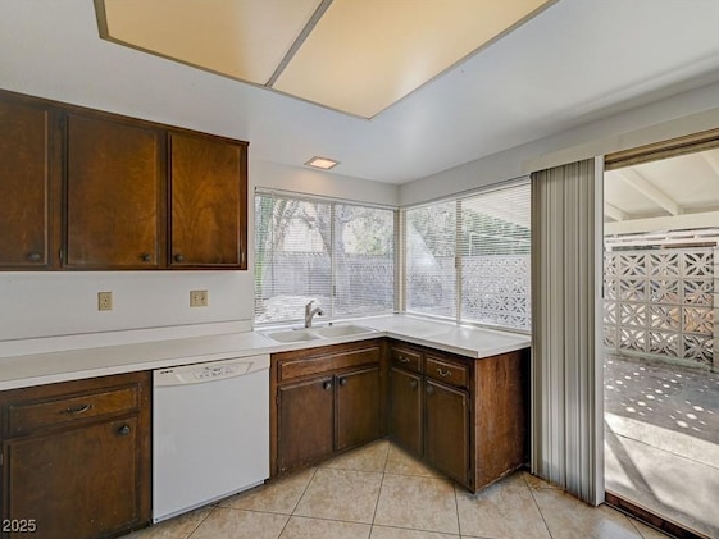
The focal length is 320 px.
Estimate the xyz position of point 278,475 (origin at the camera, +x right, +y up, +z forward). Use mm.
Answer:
(-527, -1367, 2145)

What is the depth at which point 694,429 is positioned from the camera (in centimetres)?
220

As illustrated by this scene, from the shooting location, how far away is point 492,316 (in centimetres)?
261

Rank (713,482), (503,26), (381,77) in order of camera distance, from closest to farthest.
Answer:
(503,26), (381,77), (713,482)

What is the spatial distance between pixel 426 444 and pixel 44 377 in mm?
2195

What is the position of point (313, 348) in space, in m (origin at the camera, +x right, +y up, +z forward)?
(-0.32, -0.56, 2.27)

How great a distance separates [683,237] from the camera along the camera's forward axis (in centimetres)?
240

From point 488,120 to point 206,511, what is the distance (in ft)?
9.42

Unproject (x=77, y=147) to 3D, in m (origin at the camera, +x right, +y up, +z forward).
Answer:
(-1.53, 0.66, 1.82)

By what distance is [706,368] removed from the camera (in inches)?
93.2

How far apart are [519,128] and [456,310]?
1582 millimetres

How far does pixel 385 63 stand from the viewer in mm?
1315

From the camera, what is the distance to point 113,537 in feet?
5.59

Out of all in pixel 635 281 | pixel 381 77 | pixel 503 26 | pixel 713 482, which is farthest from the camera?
pixel 635 281

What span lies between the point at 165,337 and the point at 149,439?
71 centimetres

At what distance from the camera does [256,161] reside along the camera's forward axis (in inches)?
106

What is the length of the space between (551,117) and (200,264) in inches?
94.7

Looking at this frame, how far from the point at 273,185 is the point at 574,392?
2.67 meters

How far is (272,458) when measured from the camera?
2108 mm

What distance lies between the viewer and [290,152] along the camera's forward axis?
255 centimetres

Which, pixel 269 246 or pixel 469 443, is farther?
pixel 269 246

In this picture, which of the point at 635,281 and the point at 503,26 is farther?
the point at 635,281

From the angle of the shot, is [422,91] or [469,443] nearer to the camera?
[422,91]
